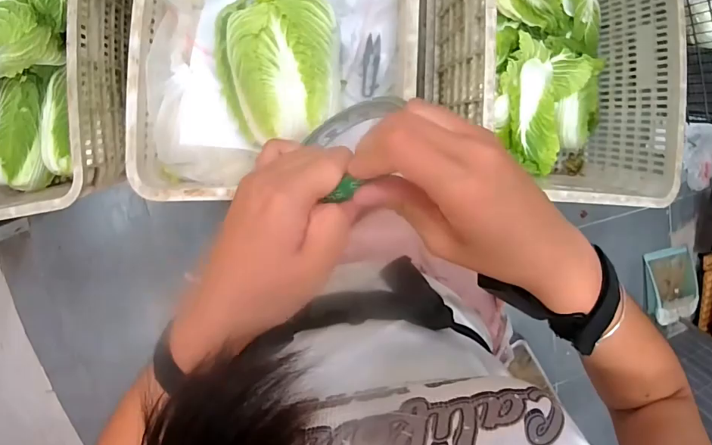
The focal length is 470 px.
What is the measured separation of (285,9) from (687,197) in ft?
5.837

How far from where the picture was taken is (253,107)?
0.595 m

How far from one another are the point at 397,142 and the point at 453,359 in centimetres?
19.0

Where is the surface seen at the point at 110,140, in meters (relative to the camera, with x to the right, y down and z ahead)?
(-0.458, -0.163, 0.777)

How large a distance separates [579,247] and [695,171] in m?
1.794

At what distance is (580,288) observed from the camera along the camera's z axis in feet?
0.813

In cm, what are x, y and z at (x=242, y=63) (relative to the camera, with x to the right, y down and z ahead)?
(-14.8, -21.1, 57.4)

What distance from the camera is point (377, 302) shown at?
0.377m

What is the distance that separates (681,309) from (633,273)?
0.883ft

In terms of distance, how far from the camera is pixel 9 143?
78.1cm

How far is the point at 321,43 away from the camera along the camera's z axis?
1.938 feet

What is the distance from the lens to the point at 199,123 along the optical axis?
2.199 ft

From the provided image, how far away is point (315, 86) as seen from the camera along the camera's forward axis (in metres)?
0.594

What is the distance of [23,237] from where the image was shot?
4.229ft

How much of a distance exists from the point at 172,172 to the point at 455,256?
618 mm

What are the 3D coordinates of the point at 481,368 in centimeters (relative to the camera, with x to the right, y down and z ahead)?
(9.4, 10.8, 32.8)

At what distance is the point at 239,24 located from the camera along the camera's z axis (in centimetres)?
57.6

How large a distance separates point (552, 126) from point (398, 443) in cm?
97.0
